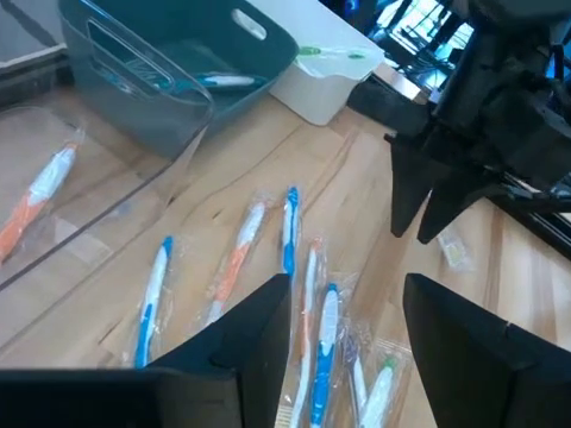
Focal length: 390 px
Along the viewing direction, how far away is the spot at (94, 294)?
27 cm
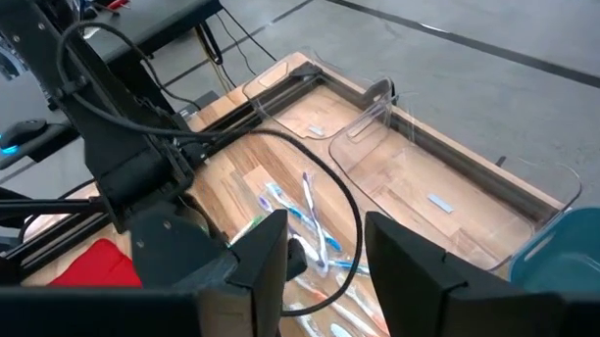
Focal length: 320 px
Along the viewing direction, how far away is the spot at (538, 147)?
145 cm
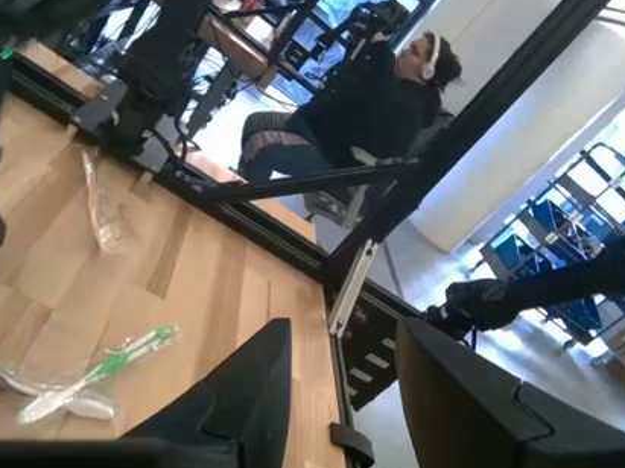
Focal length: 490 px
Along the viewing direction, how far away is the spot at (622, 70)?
402 cm
